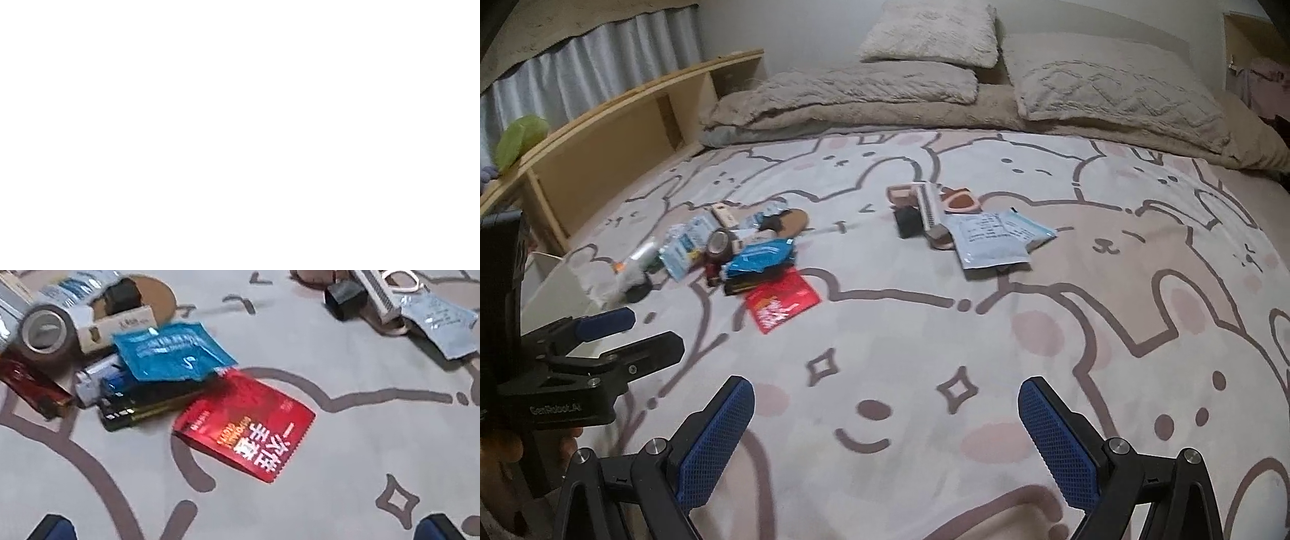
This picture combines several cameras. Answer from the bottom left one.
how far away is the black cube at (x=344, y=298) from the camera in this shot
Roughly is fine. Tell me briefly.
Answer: I'd say 13 inches.
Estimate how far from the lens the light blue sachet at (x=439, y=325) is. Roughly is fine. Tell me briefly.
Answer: Somewhere near 12 inches.
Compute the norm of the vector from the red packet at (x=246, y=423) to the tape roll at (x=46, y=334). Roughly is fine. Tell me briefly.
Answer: Best guess: 6 inches.
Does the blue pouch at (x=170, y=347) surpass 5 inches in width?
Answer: nope
